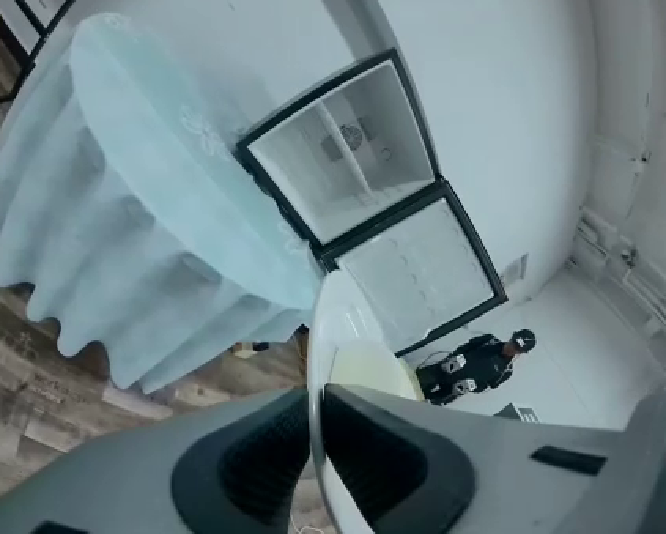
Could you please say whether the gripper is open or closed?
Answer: The gripper is closed on a thin, pale, plate-like object.
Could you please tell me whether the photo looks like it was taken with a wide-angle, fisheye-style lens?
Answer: Yes, the scene is visibly curved and distorted, as with a fisheye-style lens.
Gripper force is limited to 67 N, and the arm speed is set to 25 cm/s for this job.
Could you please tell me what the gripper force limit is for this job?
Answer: 67 N
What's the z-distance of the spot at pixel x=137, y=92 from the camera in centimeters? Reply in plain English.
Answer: The distance between the lens and the spot at pixel x=137, y=92 is 25.7 centimetres.
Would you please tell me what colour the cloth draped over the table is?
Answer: The cloth is a pale blue-green colour.
